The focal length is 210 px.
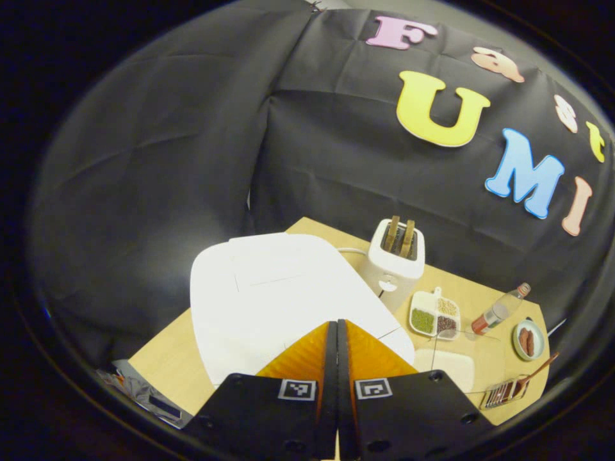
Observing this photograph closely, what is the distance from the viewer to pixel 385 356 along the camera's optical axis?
0.083 meters

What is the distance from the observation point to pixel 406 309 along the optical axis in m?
0.495

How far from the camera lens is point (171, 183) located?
0.610 m

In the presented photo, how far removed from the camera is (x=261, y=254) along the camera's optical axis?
0.324 m

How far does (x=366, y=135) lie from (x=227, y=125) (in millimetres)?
553

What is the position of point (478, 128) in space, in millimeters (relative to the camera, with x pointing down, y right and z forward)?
(-456, 631, 472)

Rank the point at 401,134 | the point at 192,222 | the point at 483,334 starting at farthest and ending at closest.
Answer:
1. the point at 192,222
2. the point at 401,134
3. the point at 483,334

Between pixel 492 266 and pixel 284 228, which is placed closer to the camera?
pixel 492 266

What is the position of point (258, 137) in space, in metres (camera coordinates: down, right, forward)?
(-0.476, -0.235, 0.829)

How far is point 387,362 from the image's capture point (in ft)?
0.254

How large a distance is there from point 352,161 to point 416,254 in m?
0.515

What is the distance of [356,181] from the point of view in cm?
81.1

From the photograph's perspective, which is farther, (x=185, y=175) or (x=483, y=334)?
(x=185, y=175)

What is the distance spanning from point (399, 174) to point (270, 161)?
60.6 cm

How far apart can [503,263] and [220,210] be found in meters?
1.343

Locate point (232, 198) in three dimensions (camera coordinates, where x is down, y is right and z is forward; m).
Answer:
(-0.166, -0.346, 0.880)

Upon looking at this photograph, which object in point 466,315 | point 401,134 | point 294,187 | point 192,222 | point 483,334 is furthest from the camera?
point 294,187

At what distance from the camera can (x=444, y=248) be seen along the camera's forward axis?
0.748m

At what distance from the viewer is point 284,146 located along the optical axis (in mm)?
873

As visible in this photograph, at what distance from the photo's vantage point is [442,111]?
0.528 metres

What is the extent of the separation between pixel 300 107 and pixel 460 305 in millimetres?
1081

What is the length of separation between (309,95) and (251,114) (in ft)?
0.865

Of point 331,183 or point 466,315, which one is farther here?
point 331,183
